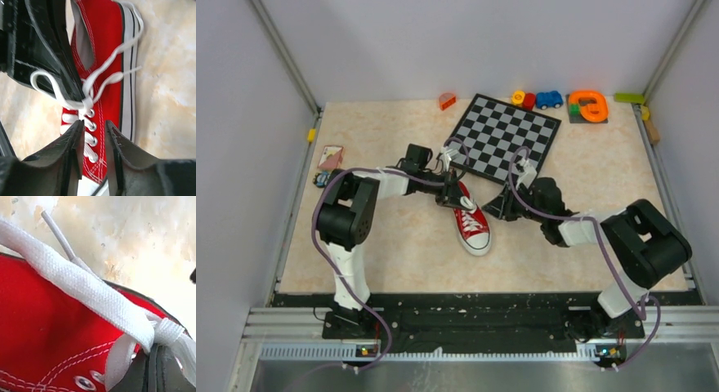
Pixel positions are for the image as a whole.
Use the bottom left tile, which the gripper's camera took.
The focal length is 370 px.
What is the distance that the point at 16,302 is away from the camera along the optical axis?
0.126 metres

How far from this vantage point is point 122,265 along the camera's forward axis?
0.726 ft

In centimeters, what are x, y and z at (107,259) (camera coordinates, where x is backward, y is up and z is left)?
(-21.0, 1.9, -0.6)

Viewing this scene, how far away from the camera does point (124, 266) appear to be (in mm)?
224

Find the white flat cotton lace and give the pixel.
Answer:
(86,286)

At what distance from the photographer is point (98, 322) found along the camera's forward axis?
15.7 centimetres

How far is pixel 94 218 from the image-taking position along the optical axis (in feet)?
0.647

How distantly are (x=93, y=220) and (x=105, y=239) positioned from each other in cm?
1.4

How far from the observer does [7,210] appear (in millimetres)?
155

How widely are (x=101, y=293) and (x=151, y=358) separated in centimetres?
2.8

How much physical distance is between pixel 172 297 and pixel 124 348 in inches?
5.85

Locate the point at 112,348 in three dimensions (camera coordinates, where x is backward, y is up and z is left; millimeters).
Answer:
(-145, -21, -6)

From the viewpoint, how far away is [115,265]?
0.216 meters

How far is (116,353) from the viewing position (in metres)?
0.142
